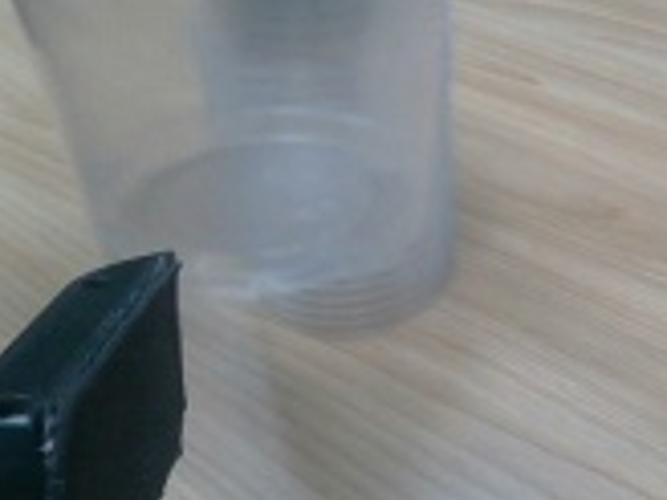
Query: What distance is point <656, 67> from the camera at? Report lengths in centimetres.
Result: 38.1 cm.
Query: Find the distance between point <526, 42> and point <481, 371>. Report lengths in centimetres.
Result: 20.5 cm.
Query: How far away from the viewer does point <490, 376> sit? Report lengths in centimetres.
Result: 25.7 cm.
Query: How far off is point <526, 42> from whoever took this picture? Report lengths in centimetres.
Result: 40.8 cm.
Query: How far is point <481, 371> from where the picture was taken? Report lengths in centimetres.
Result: 25.8 cm.
